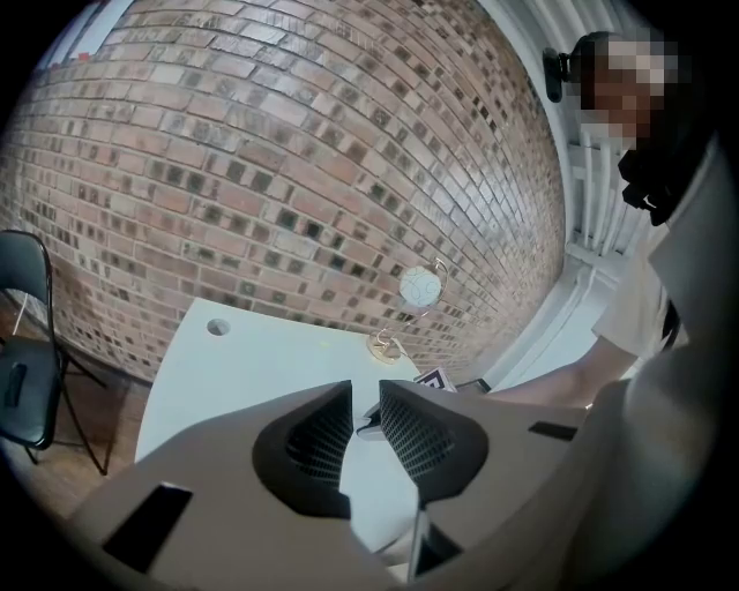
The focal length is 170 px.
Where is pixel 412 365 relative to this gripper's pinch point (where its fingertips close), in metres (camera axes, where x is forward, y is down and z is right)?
(0.607, 0.272, 0.203)

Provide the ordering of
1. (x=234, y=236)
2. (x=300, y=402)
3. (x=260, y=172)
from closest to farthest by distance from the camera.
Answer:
(x=300, y=402)
(x=260, y=172)
(x=234, y=236)

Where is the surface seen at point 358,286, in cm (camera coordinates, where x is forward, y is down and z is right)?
(62.7, -1.8, -2.3)

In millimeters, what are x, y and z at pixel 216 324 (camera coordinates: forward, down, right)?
(363, 86, -380)

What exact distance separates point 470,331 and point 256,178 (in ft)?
5.09

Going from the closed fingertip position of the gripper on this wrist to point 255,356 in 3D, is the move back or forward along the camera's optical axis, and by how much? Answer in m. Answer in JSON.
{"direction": "forward", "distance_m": 0.260}

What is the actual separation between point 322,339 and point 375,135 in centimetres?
64.1

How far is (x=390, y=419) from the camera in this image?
9.3 centimetres

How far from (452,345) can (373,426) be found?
1.18 m

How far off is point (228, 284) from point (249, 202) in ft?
0.83

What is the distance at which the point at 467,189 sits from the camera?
567 millimetres

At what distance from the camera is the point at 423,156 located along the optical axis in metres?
0.45

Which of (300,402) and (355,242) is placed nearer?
(300,402)

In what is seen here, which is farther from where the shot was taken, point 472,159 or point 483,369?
point 483,369

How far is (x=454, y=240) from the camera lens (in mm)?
679

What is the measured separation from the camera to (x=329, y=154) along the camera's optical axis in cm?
37.4

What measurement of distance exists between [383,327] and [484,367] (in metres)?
2.51

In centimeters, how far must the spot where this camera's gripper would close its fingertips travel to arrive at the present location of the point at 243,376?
36.1

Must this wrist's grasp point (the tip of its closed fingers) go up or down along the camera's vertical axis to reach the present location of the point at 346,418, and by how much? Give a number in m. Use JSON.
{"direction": "down", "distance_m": 0.028}

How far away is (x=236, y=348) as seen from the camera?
13.88 inches

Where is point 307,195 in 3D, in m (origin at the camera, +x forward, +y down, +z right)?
(0.413, -0.254, -0.150)

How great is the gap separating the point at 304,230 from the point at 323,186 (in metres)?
0.13

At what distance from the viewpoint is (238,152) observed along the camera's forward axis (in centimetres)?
29.4

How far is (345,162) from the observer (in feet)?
1.31

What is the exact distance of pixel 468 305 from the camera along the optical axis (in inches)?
39.60

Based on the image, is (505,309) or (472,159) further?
(505,309)

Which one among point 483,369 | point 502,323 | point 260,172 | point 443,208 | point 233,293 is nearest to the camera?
point 260,172
